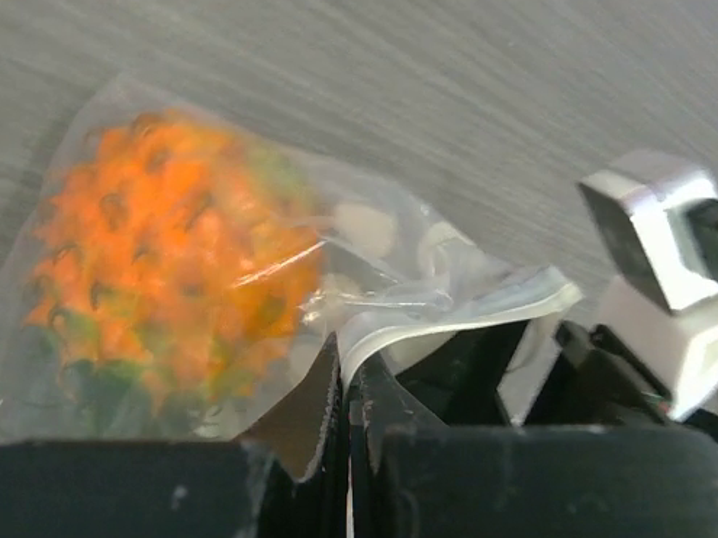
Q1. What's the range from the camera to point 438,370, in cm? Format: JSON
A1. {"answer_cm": 22.2}

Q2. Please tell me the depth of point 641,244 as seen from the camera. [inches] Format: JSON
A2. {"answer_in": 6.1}

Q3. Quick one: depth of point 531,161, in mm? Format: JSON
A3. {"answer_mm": 415}

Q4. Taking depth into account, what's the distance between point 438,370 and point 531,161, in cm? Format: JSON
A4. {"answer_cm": 24.5}

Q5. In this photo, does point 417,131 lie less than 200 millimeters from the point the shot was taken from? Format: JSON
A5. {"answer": false}

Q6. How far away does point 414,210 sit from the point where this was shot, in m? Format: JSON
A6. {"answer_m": 0.351}

